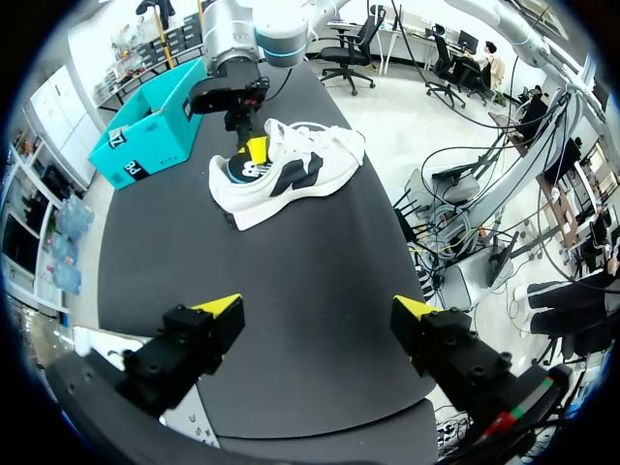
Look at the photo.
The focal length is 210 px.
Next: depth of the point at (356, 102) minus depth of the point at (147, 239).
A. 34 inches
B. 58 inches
B
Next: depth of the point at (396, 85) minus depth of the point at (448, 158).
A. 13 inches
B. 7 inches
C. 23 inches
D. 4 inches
C
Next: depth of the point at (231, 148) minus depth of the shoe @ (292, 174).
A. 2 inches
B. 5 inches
B
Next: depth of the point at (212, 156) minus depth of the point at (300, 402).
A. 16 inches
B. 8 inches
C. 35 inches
B
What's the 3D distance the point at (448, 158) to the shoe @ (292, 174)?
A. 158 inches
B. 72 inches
B
